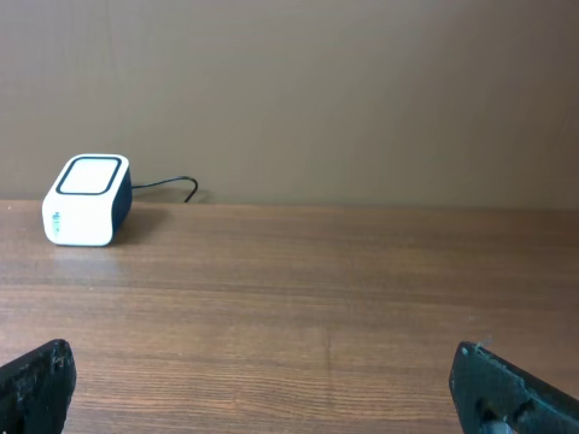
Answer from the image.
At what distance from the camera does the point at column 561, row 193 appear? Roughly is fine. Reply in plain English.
From the lens, the point at column 561, row 193 is about 66 cm away.

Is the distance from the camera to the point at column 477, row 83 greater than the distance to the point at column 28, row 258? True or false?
true

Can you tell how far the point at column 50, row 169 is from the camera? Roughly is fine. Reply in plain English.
From the viewpoint of this photo, the point at column 50, row 169 is 60 cm away.

